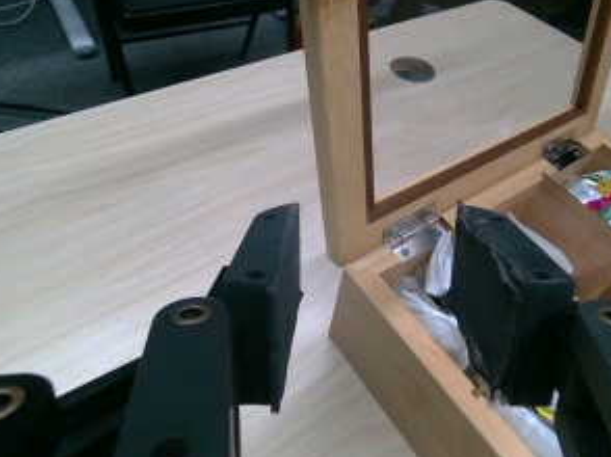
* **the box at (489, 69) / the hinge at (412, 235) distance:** 0.10 m
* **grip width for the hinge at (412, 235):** 0.02 m
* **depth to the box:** 0.24 m
